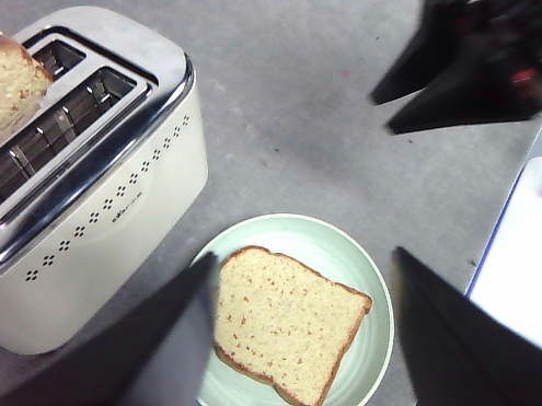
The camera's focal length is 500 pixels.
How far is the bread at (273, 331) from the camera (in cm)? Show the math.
Physical size ≈ 11.0 cm
Edges: (251, 376), (306, 266)
Apparent size = √((306 - 251)² + (376 - 266)²) = 123 px
Distance from the camera = focal length · physical size / apparent size = 500 · 11.0 / 123 = 44.7 cm
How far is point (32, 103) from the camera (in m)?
0.383
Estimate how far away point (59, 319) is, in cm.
39.7
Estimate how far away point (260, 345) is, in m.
0.440
